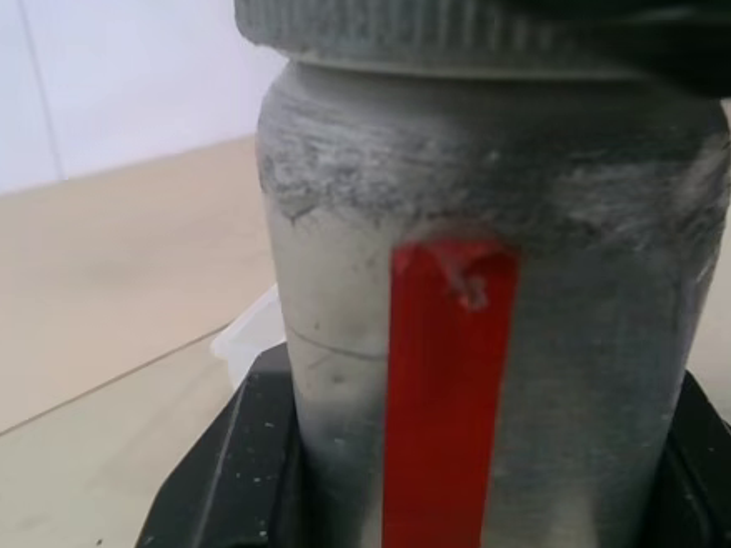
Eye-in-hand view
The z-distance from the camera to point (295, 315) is 6.3 centimeters.
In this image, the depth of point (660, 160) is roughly 5.5 centimeters.
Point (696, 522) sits 5.9 centimeters from the camera.
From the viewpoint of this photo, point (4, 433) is 28.1 centimeters away.
